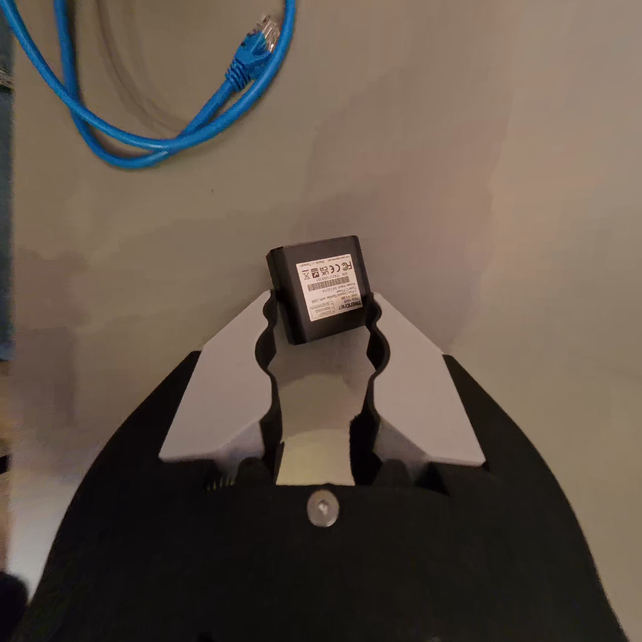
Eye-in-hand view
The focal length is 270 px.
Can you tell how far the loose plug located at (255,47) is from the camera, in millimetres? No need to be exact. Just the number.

156

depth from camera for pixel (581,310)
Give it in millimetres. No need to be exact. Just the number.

157

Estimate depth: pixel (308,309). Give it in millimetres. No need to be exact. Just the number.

141

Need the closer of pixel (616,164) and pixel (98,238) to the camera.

pixel (616,164)

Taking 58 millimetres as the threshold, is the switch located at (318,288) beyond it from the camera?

Yes

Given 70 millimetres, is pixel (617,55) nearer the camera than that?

No

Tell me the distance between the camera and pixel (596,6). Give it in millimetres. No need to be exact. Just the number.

141

